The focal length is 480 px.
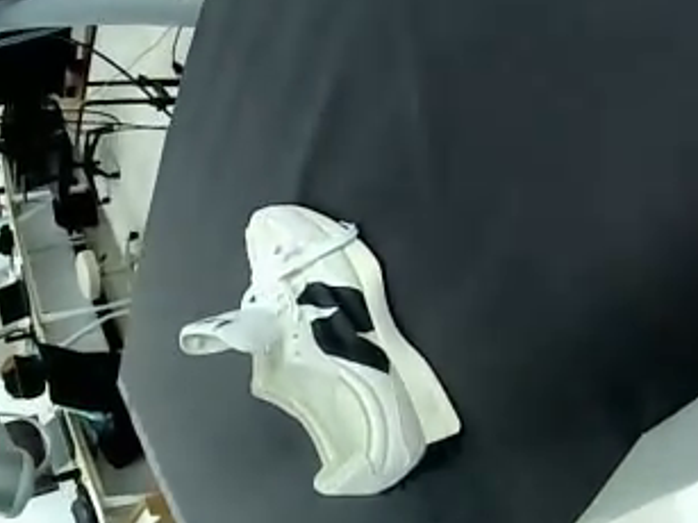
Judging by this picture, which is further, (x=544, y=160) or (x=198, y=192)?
(x=198, y=192)

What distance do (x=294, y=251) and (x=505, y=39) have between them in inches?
9.90

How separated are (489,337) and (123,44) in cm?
342.8

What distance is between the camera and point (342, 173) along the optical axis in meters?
0.448

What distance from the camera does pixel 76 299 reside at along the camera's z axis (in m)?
3.574

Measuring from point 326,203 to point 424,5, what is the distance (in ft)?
0.702

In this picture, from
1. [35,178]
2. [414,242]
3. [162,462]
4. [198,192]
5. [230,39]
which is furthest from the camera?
[35,178]

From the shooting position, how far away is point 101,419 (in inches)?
93.22

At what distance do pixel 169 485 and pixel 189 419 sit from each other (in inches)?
12.05

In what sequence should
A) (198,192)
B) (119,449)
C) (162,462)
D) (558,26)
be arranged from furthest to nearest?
(119,449) → (162,462) → (198,192) → (558,26)

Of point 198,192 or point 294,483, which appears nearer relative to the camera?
point 294,483

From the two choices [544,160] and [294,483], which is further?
[294,483]

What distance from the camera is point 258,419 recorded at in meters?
0.621

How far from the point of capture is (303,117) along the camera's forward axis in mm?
474

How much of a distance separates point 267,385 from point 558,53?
342 millimetres

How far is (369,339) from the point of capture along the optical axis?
1.277 ft

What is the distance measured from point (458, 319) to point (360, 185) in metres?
0.147

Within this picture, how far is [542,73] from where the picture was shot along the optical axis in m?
0.293

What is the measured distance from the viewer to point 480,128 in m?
0.336

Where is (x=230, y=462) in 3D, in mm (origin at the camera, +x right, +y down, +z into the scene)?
(-185, 321, 702)

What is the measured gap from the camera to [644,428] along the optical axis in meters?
0.259

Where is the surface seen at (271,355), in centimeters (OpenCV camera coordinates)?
(-6.2, 7.6, 37.9)

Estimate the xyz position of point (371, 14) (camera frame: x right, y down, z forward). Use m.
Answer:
(0.031, -0.220, 0.388)
